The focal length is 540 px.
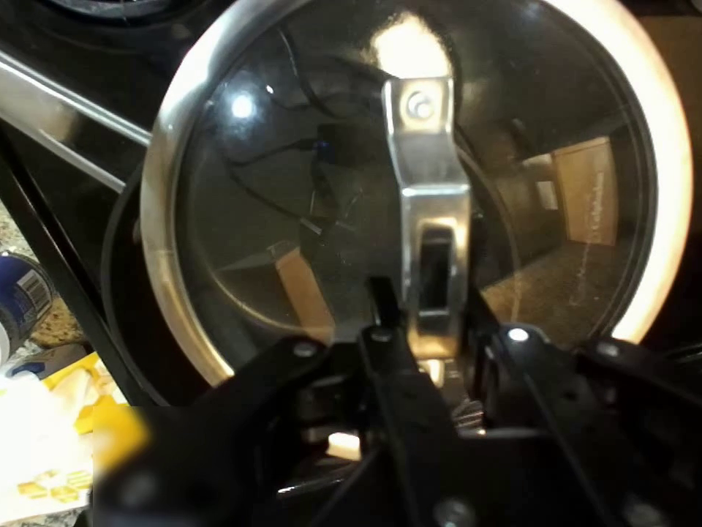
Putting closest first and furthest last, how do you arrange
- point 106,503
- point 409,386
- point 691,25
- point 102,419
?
1. point 106,503
2. point 409,386
3. point 691,25
4. point 102,419

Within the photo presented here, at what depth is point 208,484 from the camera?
84mm

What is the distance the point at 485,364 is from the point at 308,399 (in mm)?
52

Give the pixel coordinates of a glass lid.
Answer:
(324, 212)

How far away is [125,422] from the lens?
0.408 meters

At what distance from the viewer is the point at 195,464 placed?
8.7 centimetres

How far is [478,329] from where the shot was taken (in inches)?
5.83

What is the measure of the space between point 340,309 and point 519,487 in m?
0.129

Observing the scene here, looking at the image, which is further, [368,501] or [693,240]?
[693,240]

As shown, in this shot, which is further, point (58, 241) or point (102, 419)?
point (102, 419)

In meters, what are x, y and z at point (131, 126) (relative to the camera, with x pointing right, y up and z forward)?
(-0.088, 0.055, 0.213)

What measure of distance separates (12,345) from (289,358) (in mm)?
326

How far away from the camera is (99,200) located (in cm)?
33.0

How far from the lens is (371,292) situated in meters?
0.159

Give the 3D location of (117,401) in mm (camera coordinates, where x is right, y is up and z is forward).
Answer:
(-182, -108, 410)

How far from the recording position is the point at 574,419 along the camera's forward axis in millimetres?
95

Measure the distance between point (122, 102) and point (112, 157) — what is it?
0.359ft

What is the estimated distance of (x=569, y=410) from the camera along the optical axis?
97mm
